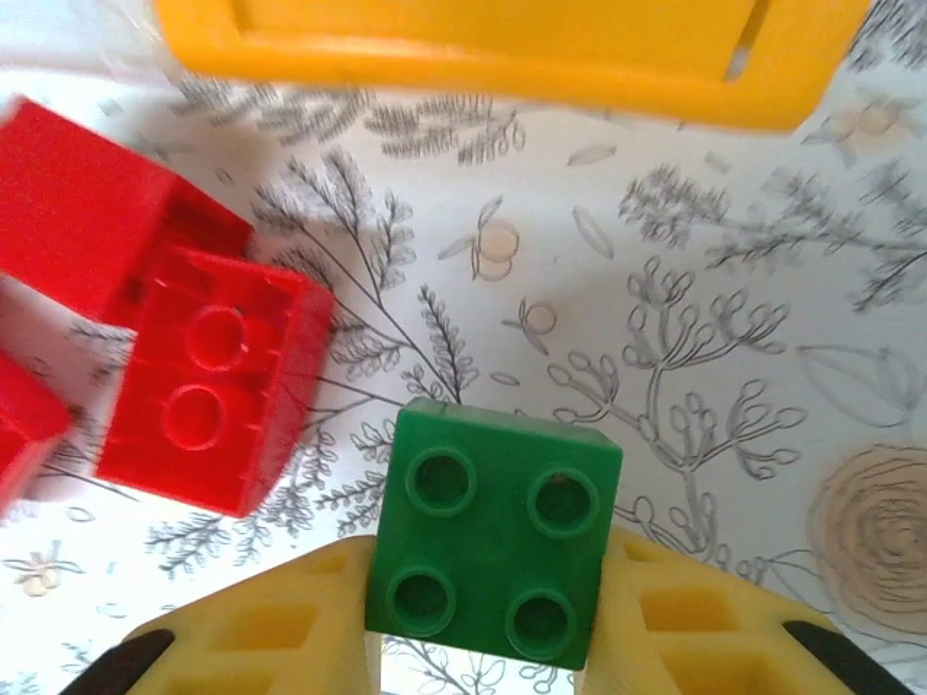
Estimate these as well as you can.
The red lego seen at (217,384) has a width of 3.6 cm.
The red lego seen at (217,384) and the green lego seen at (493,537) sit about 6.7 cm from each other.
